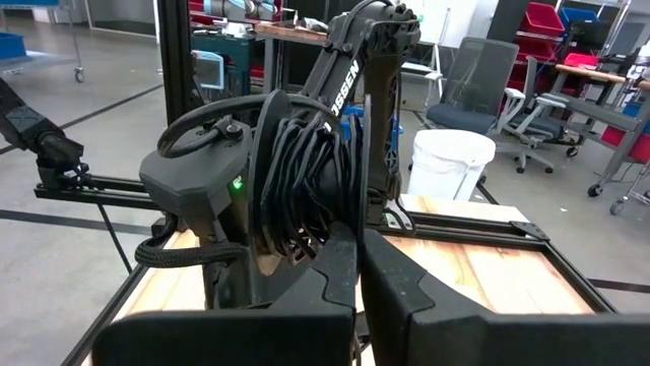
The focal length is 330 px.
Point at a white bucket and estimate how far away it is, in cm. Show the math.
Location: (452, 151)
Edge pixels: (413, 159), (482, 168)
Span in pixels = sqrt((482 - 413)^2 + (168 - 159)^2) = 70 px
Physical span ≈ 37.2 cm
Depth = focal length * physical span / span in pixels = 330 * 37.2 / 70 = 175.4 cm
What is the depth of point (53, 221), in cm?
171.2
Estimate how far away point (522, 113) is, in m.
3.251
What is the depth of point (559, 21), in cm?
370.0
